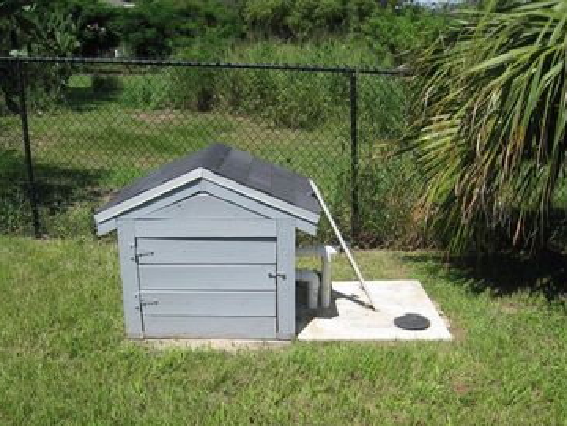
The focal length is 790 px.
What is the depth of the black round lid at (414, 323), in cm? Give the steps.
Opposite edges: (393, 322), (430, 322)
Real size: about 20.6 cm
Size in pixels = 430 - 393 = 37 px
Depth = focal length * real size / size in pixels = 790 * 20.6 / 37 = 439.8 cm
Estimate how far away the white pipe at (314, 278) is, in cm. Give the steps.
Opposite edges: (317, 244), (315, 311)
Real size: about 37.9 cm
Size in pixels = sqrt((317 - 315)^2 + (311 - 244)^2) = 67 px
Depth = focal length * real size / size in pixels = 790 * 37.9 / 67 = 446.9 cm
